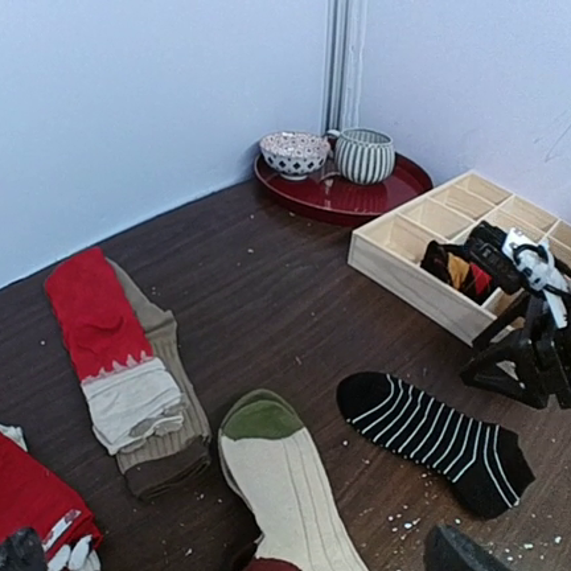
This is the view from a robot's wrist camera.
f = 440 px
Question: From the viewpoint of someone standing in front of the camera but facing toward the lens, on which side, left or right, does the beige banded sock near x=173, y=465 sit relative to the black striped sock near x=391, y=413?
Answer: Right

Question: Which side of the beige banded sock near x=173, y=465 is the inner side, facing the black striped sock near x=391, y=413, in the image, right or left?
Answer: Right

